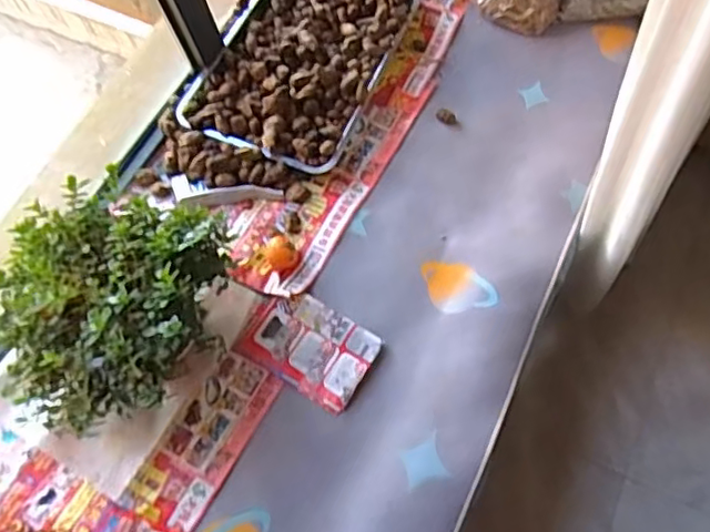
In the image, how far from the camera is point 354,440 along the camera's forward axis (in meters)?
1.085

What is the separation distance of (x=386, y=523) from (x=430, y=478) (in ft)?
0.309

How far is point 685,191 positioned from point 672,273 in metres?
0.194

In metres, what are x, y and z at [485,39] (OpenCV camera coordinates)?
(0.295, -0.512, 1.410)

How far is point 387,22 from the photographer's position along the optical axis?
1370 millimetres

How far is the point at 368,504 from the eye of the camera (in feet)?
3.411

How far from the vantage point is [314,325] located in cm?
115.7

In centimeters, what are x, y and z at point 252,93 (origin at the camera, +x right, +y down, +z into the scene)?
(-20.4, -35.3, 134.2)

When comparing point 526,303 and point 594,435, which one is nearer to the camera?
point 526,303

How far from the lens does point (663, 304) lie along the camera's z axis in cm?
138.5

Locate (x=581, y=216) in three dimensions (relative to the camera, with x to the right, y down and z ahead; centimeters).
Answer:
(42.5, -9.2, 116.2)

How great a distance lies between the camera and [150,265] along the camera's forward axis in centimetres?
104.6

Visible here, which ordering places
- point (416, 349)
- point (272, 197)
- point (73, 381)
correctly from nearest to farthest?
point (73, 381) < point (416, 349) < point (272, 197)

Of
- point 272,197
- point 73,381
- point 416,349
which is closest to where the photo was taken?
point 73,381

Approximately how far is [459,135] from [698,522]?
910 mm

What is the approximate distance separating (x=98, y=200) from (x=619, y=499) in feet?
3.675

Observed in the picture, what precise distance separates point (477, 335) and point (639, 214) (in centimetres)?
34.8

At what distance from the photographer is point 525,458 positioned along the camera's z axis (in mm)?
1297

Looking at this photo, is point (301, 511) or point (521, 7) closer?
point (301, 511)

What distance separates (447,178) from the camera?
4.188 feet

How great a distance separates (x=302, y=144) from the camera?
1.267m

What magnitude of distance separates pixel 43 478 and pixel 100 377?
0.795 feet
